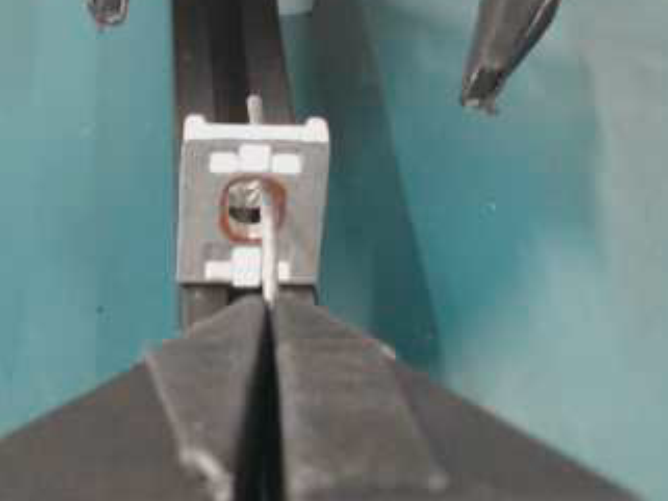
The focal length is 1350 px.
Depth-wise, of the point at <3, 111> and the fitting near <257, 208>, the nearer is the fitting near <257, 208>.
From where the picture was taken, the point at <527, 225> is about 10.5 inches away.
The image puts the point at <132, 115> at a depth of 10.9 inches.
By my estimate, the point at <331, 82> is 11.6 inches from the camera.
The range from the camera to the point at <573, 443> is 8.9 inches.
